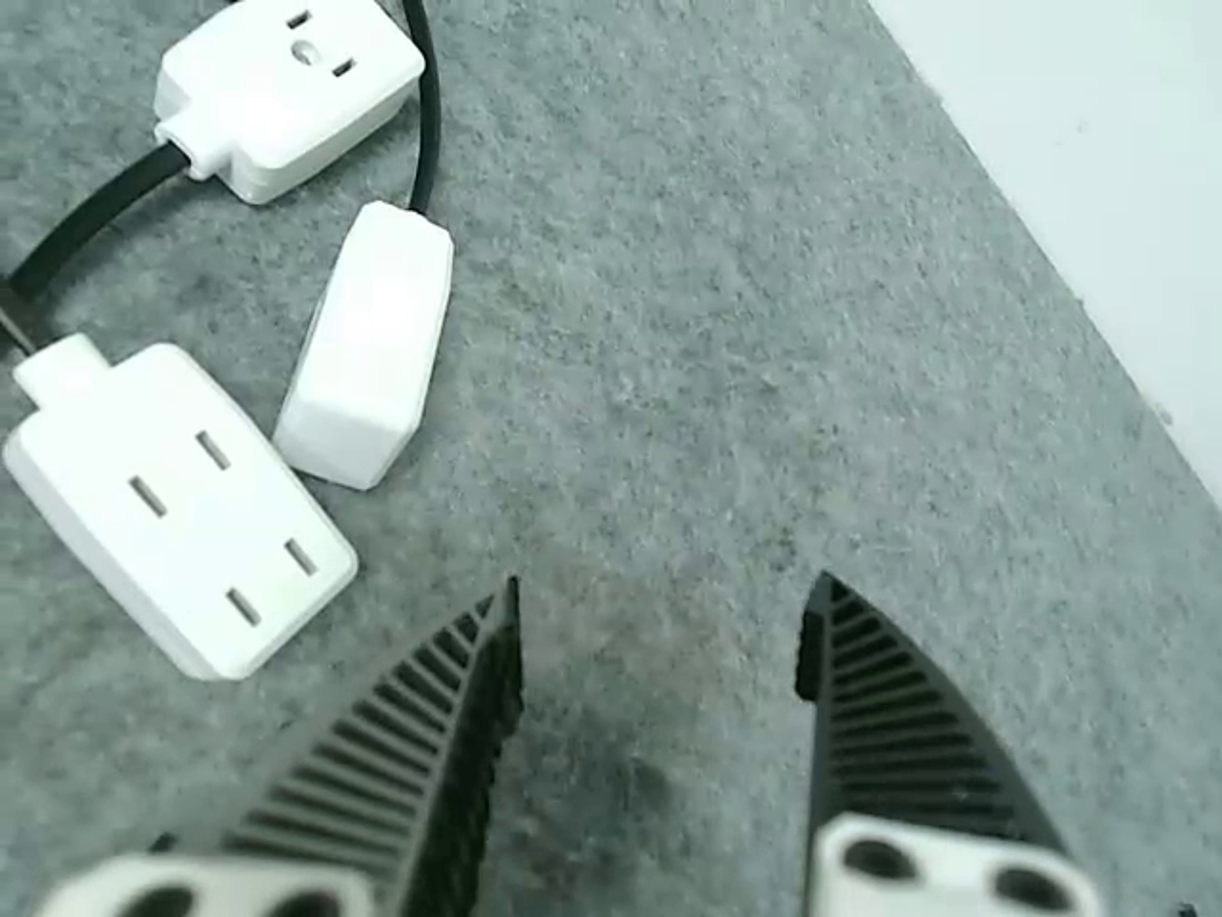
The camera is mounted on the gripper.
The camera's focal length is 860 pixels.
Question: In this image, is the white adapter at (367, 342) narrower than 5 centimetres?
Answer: Yes.

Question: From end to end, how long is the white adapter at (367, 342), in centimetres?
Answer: About 5.5 centimetres, I think.

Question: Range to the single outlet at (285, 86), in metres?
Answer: Looks like 0.170 metres.

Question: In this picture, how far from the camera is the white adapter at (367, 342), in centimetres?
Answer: Maybe 15.1 centimetres.

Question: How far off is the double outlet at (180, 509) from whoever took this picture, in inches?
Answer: Looks like 5.2 inches.

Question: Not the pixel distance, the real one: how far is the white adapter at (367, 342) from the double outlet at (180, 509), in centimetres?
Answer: ~4.1 centimetres

